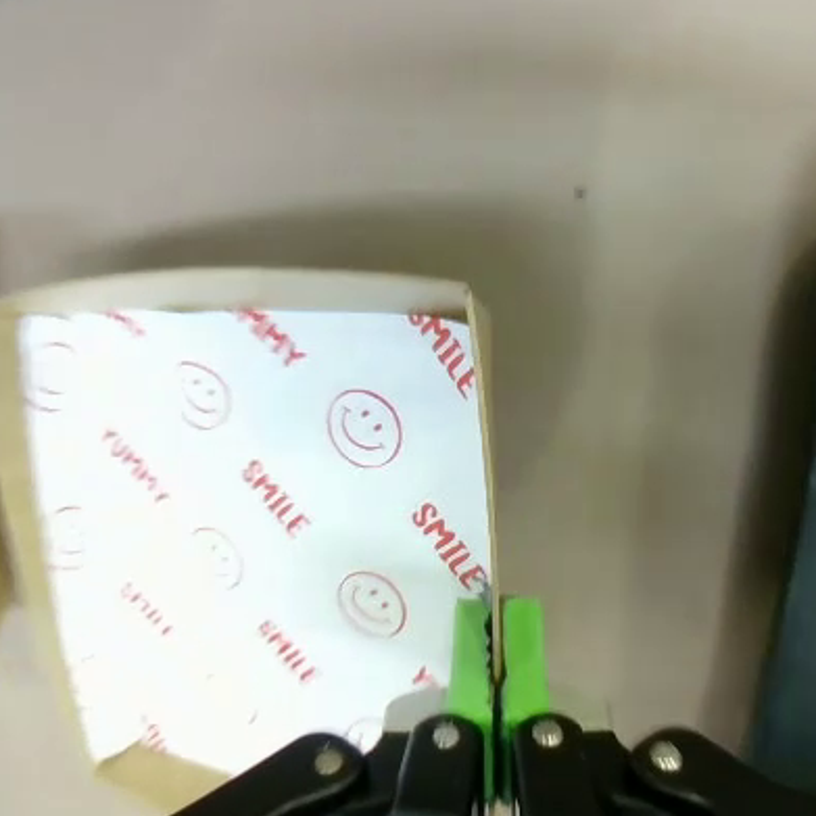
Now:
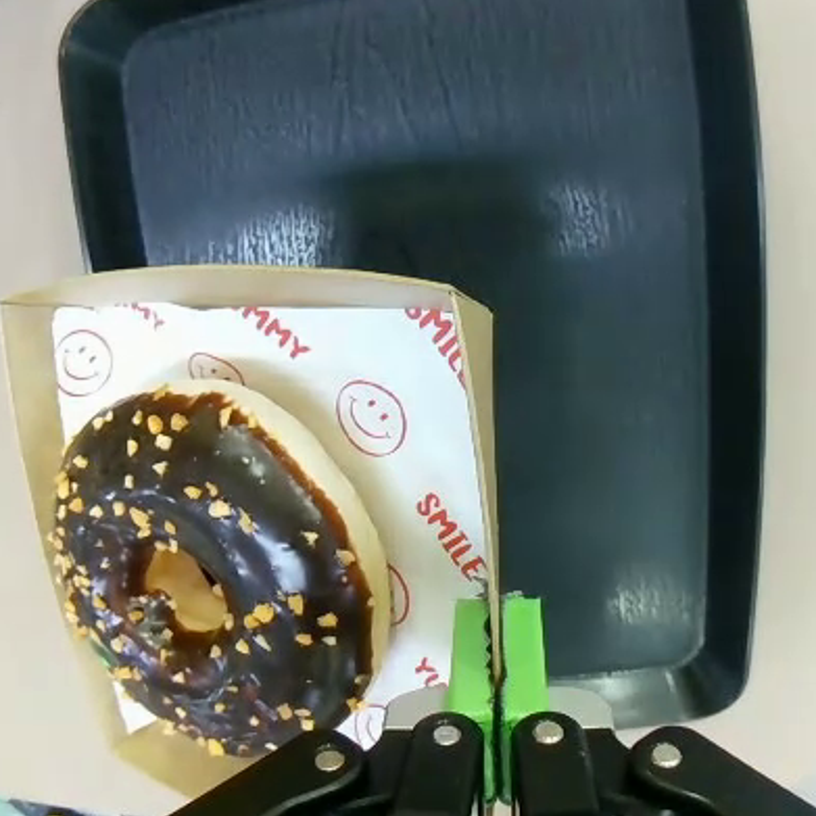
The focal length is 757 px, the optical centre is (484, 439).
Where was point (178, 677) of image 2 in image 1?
out of view
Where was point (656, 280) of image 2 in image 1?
out of view
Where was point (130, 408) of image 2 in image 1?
moved
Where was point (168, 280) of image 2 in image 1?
moved
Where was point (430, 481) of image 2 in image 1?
moved
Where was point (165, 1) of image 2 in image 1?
out of view
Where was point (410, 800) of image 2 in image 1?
on the gripper
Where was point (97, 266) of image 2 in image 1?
[798, 582]
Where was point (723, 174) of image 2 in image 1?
out of view
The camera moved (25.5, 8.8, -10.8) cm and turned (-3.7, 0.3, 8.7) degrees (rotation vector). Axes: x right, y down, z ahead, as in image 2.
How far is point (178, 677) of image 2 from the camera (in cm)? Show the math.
Same point in image 1: out of view, so can't triangulate
Depth ≈ 15.2 cm
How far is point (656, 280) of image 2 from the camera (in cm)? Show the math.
Same point in image 1: out of view, so can't triangulate
Depth ≈ 32.0 cm
